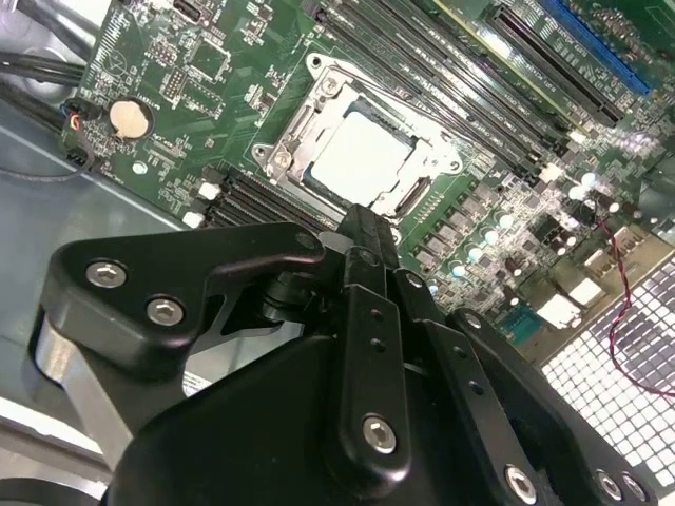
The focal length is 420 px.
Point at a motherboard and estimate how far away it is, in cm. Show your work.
Location: (500, 127)
Edges: (100, 172), (652, 172)
Size in pixels = 652 − 100 = 552 px
True size ≈ 32.1 cm
Distance = focal length × true size / size in pixels = 420 × 32.1 / 552 = 24.4 cm
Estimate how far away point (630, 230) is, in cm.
24.2
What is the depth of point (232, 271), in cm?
9.0
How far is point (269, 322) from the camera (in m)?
0.108
